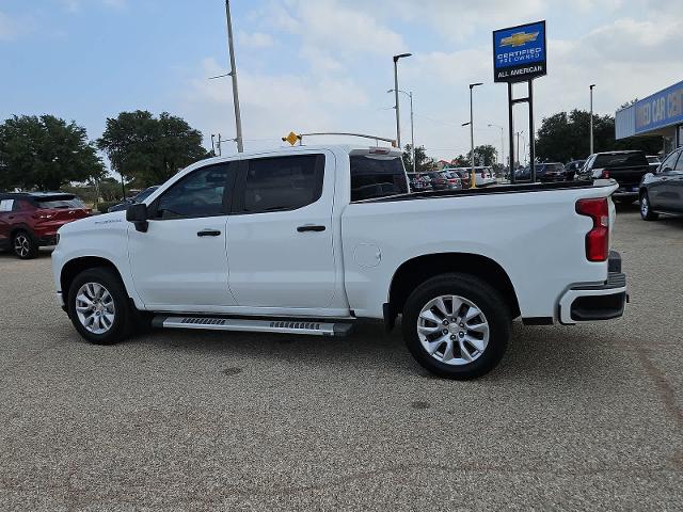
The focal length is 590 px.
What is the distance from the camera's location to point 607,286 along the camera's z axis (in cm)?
409

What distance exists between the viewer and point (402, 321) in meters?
4.62

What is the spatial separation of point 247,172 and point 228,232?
0.57 meters

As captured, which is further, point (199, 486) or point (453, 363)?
point (453, 363)

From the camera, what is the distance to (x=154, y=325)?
5.71 metres

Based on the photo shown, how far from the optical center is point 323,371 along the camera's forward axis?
4.95m

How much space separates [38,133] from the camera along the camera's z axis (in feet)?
140

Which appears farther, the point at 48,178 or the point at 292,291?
the point at 48,178

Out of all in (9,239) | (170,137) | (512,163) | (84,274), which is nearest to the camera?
(84,274)

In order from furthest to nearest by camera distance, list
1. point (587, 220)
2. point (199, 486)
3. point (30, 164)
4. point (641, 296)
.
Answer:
1. point (30, 164)
2. point (641, 296)
3. point (587, 220)
4. point (199, 486)

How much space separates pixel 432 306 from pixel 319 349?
149 cm

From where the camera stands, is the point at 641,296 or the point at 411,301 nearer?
the point at 411,301

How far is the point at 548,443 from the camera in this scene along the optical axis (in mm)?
3482

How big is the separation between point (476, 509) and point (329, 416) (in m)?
1.38

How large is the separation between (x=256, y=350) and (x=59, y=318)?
11.0 feet

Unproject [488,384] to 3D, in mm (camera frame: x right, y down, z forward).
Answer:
(1098, 962, 4445)

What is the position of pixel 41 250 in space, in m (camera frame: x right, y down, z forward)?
(-8.79, -0.17, 17.39)

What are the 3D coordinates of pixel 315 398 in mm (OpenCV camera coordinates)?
(-191, 1043, 4352)

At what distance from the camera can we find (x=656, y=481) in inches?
118

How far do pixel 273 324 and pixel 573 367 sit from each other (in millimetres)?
2474

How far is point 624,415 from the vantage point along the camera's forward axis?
150 inches

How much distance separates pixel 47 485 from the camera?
128 inches

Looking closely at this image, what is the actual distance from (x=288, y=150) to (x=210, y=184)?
84 cm
